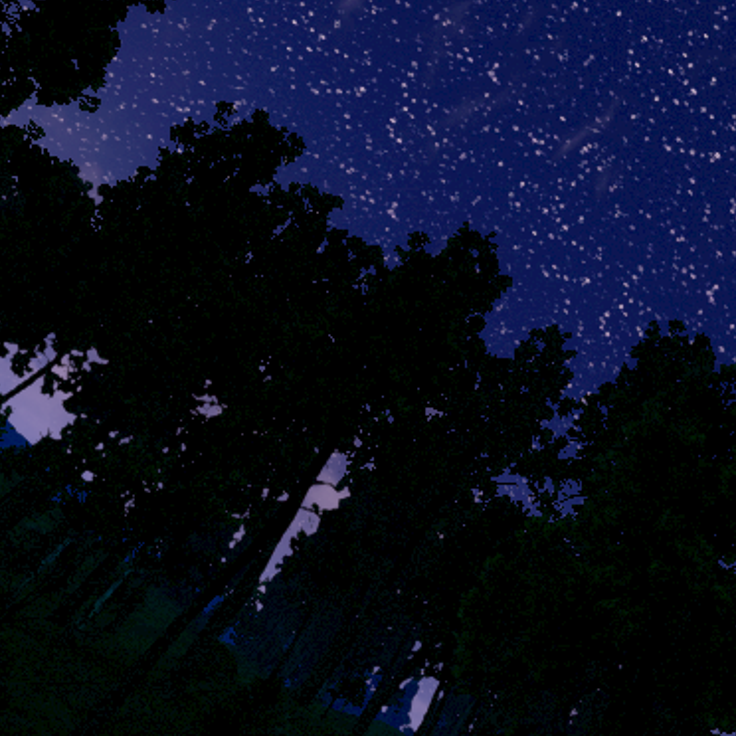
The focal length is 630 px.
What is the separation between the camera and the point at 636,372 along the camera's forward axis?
53.1 m

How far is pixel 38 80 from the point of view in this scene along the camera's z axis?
3729 cm

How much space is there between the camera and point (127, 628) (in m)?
63.3

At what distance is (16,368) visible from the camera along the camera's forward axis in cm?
6748

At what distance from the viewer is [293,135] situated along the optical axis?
1535 inches
